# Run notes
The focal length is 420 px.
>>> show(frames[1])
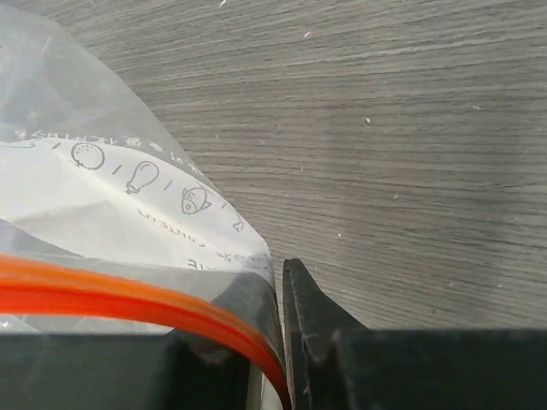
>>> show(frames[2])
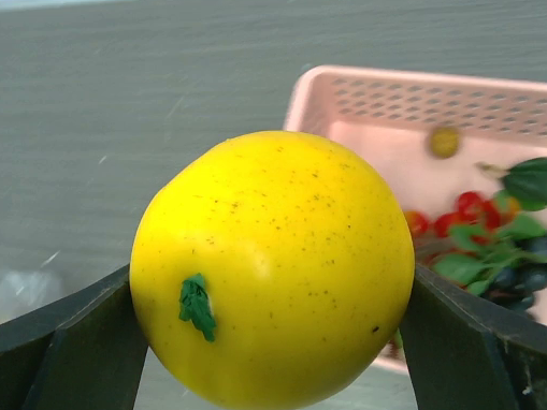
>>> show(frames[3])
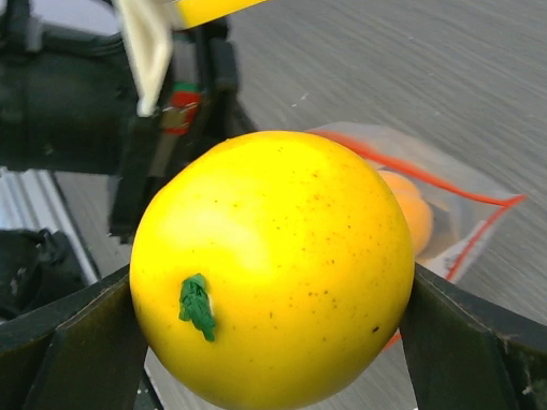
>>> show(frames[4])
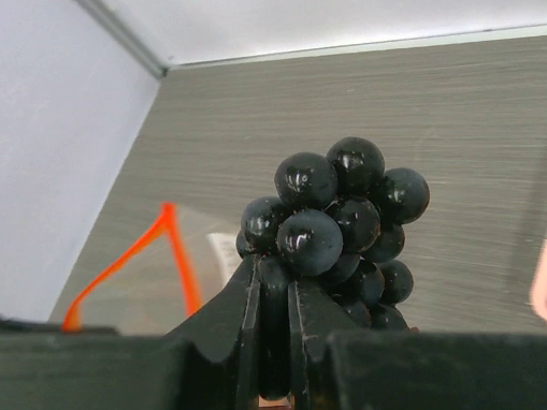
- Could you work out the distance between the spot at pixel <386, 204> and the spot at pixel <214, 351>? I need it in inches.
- ~3.3 inches
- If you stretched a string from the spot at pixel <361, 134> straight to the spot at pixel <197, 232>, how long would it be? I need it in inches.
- ~10.9 inches
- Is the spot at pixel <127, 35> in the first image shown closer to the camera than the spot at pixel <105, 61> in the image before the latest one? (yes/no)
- no
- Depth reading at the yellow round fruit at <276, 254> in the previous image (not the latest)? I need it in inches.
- ~3.7 inches
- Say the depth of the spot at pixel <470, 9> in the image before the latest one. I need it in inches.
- ~19.6 inches
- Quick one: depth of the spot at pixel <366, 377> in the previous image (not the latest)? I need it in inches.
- ~14.0 inches
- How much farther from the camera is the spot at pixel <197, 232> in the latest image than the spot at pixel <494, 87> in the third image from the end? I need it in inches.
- 13.4 inches
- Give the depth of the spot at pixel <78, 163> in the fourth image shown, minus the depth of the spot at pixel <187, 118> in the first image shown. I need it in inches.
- 20.7 inches
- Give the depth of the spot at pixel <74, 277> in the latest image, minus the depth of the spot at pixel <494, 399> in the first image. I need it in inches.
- 27.4 inches
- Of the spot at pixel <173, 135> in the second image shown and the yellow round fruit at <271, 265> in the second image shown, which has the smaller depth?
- the yellow round fruit at <271, 265> in the second image shown
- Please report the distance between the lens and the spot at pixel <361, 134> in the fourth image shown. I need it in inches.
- ~22.4 inches
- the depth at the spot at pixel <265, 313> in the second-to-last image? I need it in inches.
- ~3.6 inches
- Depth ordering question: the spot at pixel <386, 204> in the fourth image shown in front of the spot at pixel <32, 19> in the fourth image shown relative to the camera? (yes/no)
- yes
